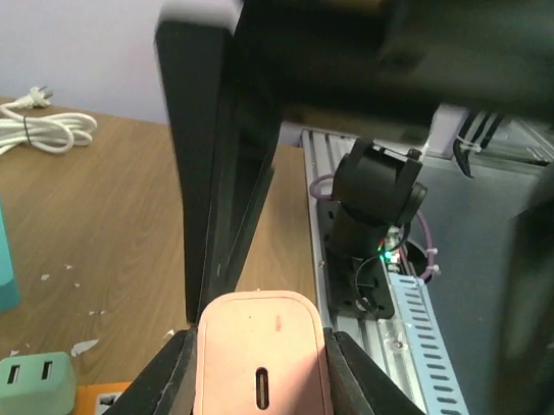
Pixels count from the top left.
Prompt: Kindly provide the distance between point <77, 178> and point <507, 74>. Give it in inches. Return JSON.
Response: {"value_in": 20.3}

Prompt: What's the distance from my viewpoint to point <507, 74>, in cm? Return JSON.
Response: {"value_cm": 8.9}

